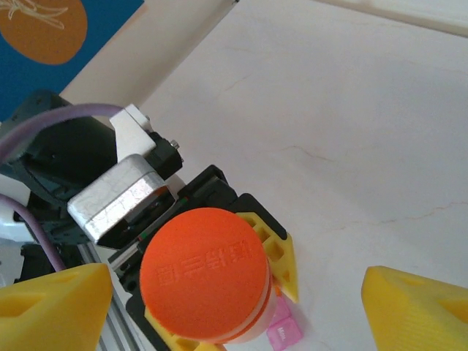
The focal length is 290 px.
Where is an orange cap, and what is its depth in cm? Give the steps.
Pixel: (203, 272)
Edges: (158, 319), (250, 227)
Apparent size = sqrt((250 - 158)^2 + (319 - 227)^2) = 130 px
True size ≈ 4.7 cm
Depth = focal length * true size / apparent size = 290 * 4.7 / 130 = 10.5 cm
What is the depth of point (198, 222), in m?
0.116
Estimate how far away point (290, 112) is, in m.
0.521
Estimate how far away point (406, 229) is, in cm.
37.1
